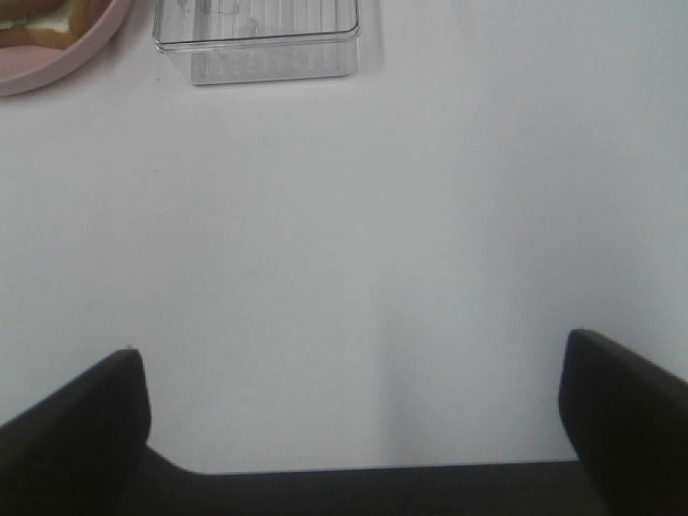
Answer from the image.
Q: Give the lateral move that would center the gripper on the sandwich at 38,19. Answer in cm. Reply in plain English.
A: Maybe 20.9 centimeters to the left.
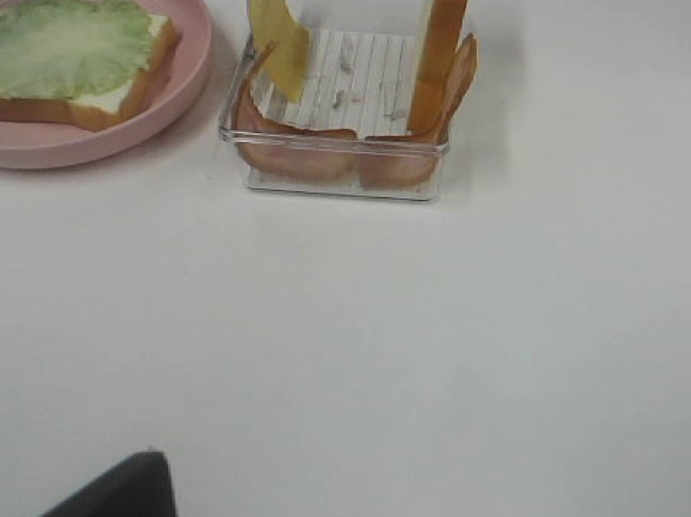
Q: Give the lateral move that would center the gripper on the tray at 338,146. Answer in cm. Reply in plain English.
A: Maybe 5.1 centimeters to the left.
